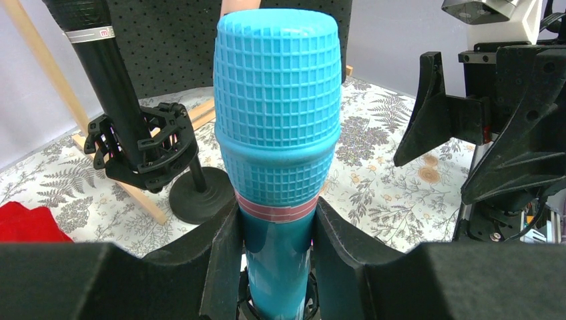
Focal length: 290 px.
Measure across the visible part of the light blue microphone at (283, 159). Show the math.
True size ≈ 3.8 cm
Edge pixels: (223, 159), (332, 159)
Size in the image = 332 − 223 = 109 px
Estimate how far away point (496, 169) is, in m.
0.22
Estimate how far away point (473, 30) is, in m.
0.25
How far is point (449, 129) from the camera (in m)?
0.32
